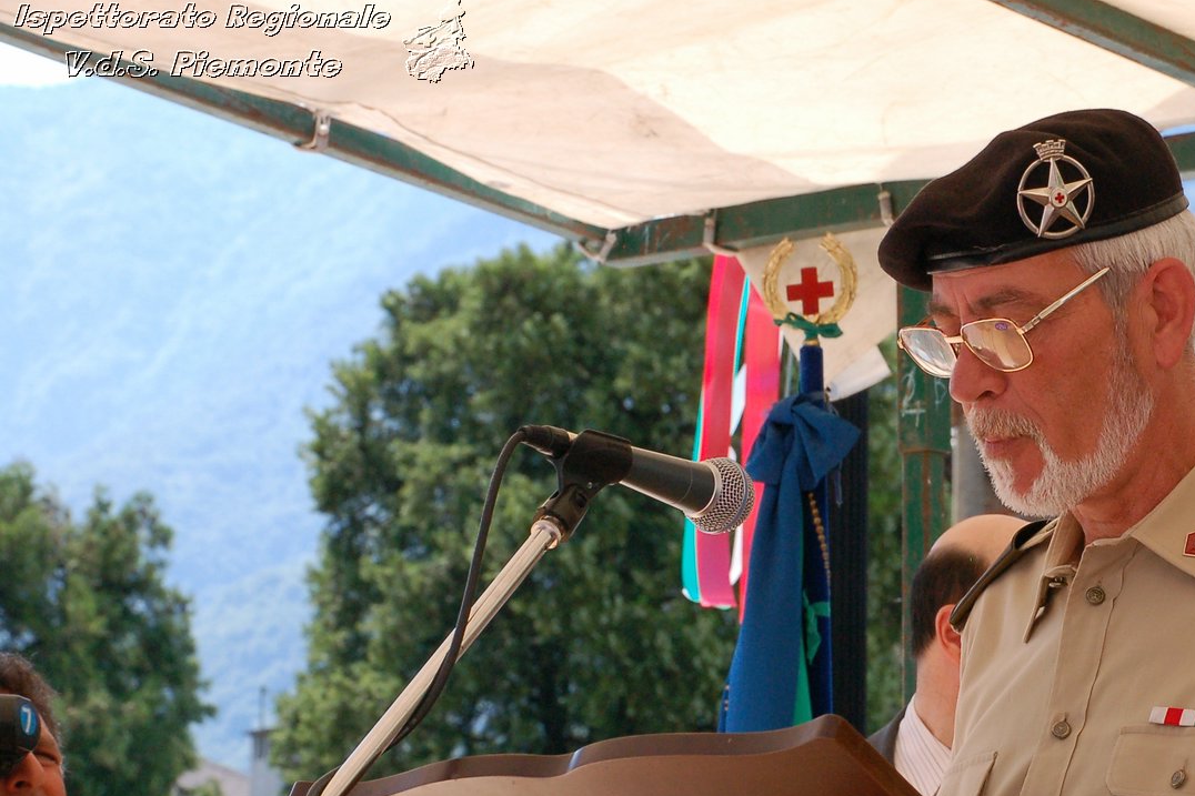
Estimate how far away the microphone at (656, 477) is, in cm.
412.5
